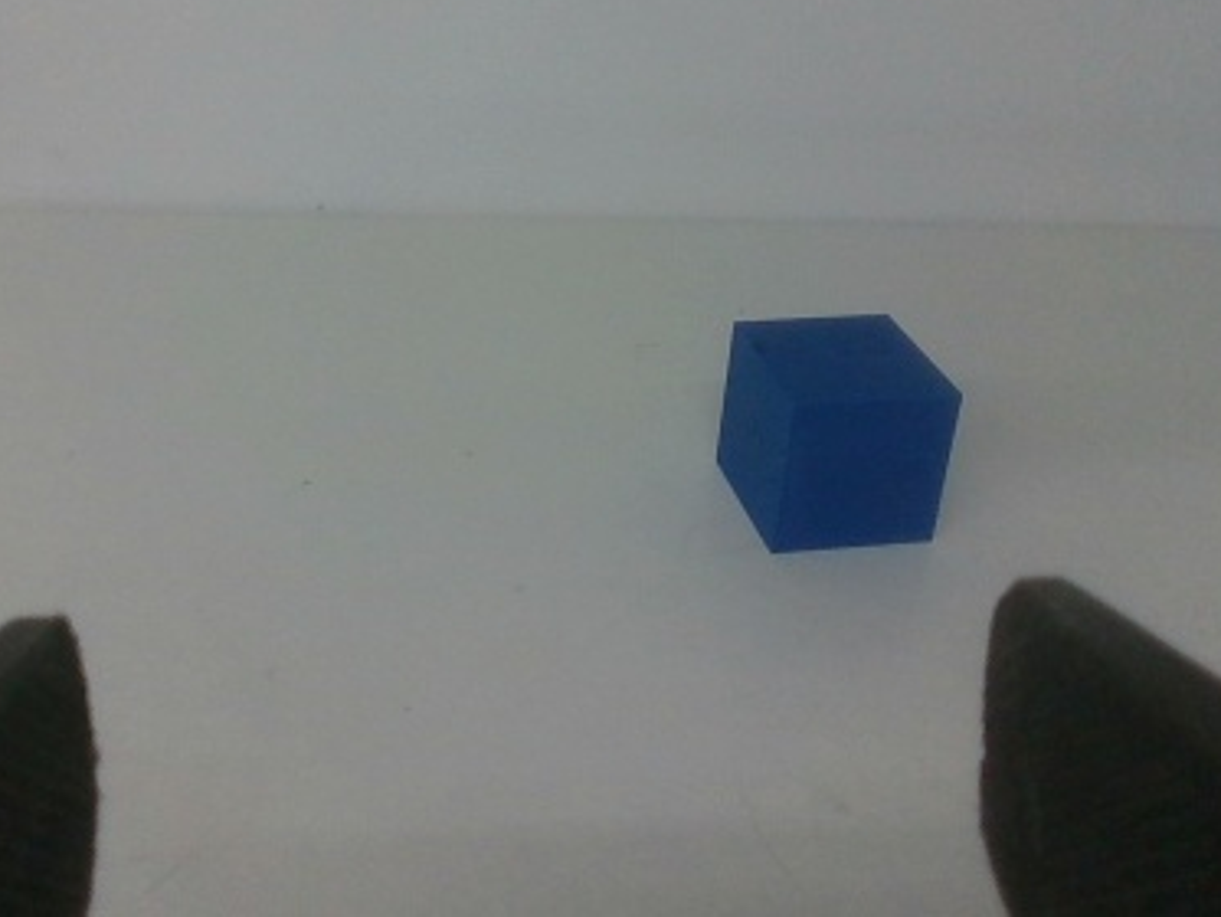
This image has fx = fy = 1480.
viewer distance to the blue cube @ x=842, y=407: 419 millimetres.
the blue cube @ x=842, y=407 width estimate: 75 millimetres.
